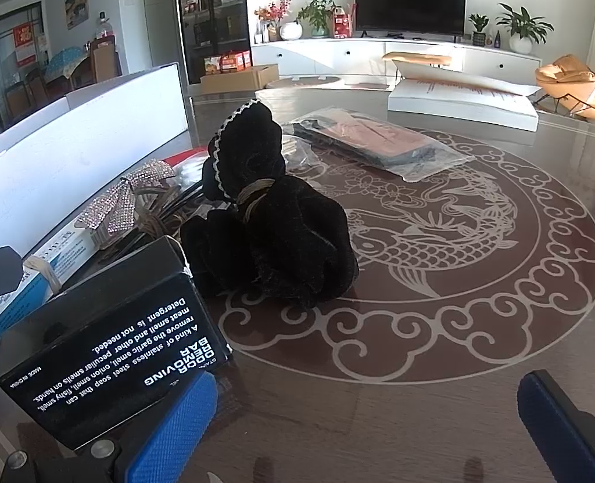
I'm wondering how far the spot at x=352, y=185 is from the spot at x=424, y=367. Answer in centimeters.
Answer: Close to 17.8 centimeters.
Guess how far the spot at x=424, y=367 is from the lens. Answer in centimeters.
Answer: Roughly 14.9 centimeters from the viewpoint.
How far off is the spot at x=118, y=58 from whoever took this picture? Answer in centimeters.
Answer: Its depth is about 357.8 centimeters.
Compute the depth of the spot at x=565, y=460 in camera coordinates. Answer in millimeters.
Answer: Close to 56 millimeters.
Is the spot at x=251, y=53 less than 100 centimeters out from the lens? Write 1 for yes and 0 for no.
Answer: 0
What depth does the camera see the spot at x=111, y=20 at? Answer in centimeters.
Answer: Looks like 337.0 centimeters.
